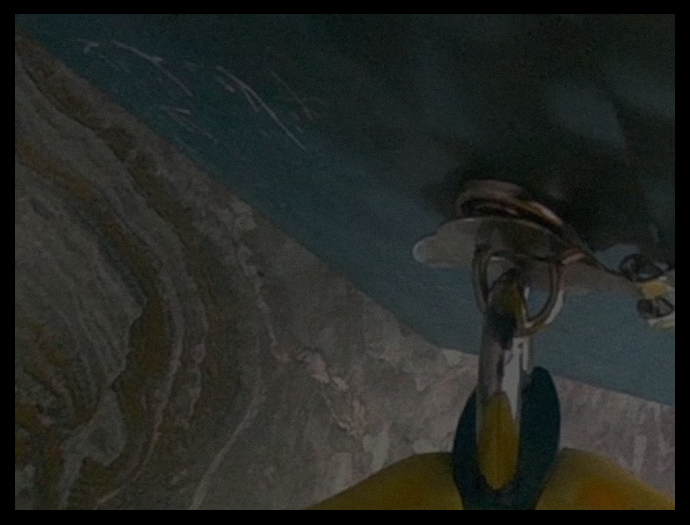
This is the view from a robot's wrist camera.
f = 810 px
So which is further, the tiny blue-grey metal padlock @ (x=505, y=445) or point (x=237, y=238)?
Point (x=237, y=238)

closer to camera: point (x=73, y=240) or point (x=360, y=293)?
Point (x=73, y=240)

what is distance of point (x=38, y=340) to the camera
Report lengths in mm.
Around 91 millimeters

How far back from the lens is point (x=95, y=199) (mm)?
Around 93 millimeters

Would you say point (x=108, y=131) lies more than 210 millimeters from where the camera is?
No

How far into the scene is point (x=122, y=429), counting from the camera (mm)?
Around 104 millimeters

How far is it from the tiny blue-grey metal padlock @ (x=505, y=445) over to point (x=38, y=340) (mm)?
Around 51 millimeters

